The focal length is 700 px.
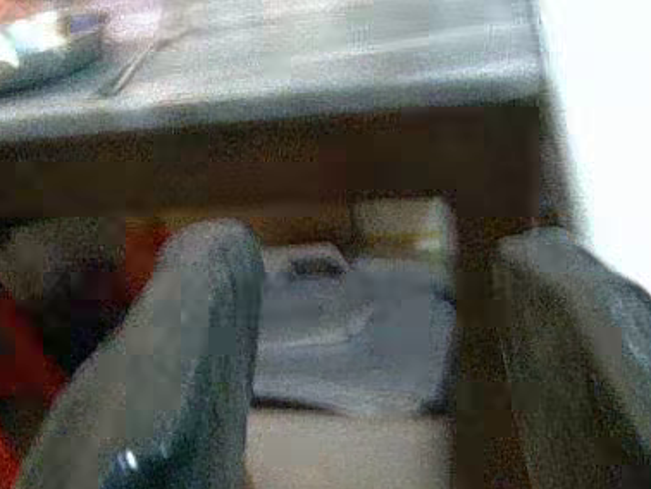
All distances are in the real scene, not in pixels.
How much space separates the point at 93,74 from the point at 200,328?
0.507 m

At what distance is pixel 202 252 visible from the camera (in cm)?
8.8

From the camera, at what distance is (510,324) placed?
0.318 feet

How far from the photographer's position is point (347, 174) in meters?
0.463

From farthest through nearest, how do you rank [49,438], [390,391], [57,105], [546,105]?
[390,391]
[57,105]
[546,105]
[49,438]

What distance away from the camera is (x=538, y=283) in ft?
0.275

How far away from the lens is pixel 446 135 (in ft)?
1.418

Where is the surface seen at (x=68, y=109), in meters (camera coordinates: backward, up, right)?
(-0.464, 0.091, -0.173)

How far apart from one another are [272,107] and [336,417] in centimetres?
55.8

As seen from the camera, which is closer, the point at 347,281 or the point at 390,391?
the point at 390,391

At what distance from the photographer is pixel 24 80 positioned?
51.1 centimetres

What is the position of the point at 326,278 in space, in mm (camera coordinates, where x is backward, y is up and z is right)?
(-1025, -49, 1)

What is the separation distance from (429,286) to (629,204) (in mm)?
738

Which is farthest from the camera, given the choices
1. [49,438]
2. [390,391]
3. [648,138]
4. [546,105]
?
[390,391]

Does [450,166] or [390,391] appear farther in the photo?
[390,391]

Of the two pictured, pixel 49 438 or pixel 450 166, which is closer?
pixel 49 438

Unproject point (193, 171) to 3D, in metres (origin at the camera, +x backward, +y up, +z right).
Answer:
(-0.485, 0.051, -0.092)

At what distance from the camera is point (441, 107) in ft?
1.352

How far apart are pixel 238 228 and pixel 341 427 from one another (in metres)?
0.841

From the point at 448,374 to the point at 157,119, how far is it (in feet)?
1.790

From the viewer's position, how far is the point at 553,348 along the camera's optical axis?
0.079 meters

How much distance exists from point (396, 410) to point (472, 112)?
0.517 metres

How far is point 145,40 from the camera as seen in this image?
60.2 centimetres
